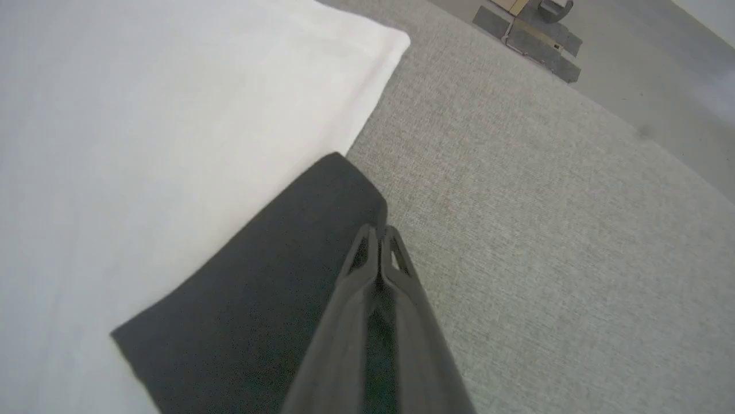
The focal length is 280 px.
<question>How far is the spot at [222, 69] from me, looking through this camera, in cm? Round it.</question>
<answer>12 cm</answer>
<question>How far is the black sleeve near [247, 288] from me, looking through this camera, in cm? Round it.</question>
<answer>11 cm</answer>
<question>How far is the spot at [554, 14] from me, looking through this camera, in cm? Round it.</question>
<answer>56 cm</answer>
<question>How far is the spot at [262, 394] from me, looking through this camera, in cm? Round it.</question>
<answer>10 cm</answer>
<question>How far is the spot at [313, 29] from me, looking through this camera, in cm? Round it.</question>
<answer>13 cm</answer>
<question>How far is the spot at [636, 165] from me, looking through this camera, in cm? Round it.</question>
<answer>16 cm</answer>
